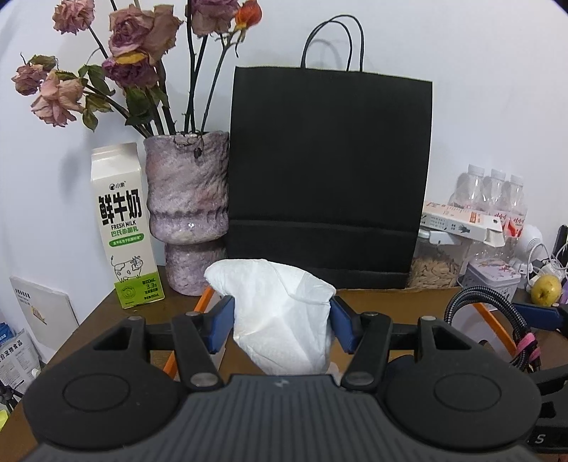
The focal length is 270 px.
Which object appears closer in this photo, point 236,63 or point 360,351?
point 360,351

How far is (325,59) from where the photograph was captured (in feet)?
1.175

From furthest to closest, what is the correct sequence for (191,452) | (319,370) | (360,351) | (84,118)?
(84,118), (319,370), (360,351), (191,452)

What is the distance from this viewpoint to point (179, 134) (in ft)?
0.973

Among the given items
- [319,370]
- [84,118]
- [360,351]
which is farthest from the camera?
[84,118]

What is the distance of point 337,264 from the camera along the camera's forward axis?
359 millimetres

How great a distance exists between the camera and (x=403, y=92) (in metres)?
0.266

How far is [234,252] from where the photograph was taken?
0.364m

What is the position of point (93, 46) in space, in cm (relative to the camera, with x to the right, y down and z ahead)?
(-40.5, -40.7, 34.2)

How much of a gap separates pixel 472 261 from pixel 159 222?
0.521 m

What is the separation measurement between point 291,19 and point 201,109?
0.221 metres

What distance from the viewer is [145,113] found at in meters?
0.297

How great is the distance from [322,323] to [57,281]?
834mm

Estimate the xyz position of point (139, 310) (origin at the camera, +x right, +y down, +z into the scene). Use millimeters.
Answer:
(-217, 111, 348)

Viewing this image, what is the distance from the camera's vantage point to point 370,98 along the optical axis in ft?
0.914

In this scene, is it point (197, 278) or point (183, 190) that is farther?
point (197, 278)

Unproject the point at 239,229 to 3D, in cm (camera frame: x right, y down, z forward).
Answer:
(-5.9, -0.9, 35.1)

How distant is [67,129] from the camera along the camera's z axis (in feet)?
1.357

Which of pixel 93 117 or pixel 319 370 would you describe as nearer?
pixel 319 370

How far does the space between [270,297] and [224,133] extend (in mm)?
260

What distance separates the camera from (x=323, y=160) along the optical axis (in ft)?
1.029

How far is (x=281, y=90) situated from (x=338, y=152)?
10.6cm

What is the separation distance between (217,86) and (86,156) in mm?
328
